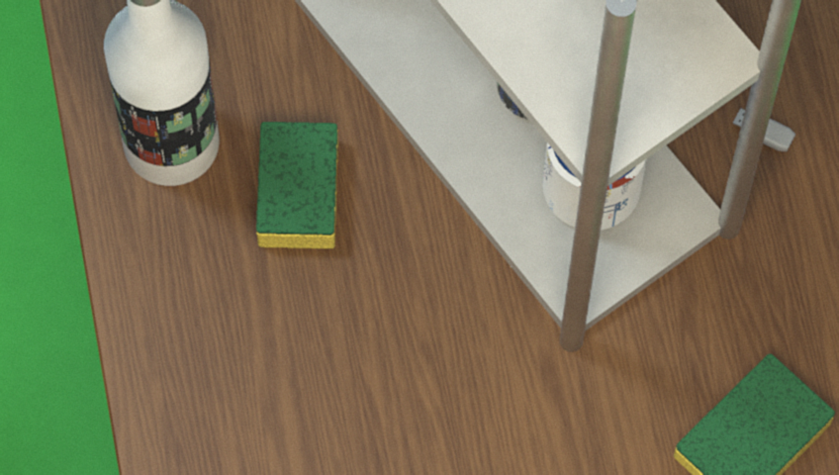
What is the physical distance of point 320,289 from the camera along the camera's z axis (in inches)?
102.16

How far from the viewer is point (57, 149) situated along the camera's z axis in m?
3.54

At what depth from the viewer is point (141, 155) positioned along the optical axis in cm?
258.0

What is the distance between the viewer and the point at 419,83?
264.2 centimetres

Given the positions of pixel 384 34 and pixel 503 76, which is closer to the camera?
pixel 503 76

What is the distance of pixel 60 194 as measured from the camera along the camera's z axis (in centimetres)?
352.1

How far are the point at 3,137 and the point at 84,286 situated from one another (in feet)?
0.63

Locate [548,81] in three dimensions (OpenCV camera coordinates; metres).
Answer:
(0.090, -0.108, 2.314)

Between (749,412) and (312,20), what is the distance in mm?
478

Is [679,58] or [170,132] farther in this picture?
[170,132]

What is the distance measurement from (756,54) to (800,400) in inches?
13.16

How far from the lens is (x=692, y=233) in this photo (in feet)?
8.52

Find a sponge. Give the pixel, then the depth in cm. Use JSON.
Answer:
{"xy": [756, 426], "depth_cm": 252.8}

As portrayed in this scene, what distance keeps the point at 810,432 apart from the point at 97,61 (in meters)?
0.64

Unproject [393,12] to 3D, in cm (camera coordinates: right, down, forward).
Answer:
(-2.1, -18.0, 266.4)

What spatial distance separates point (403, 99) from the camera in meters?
2.64

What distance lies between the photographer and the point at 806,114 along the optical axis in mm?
2650
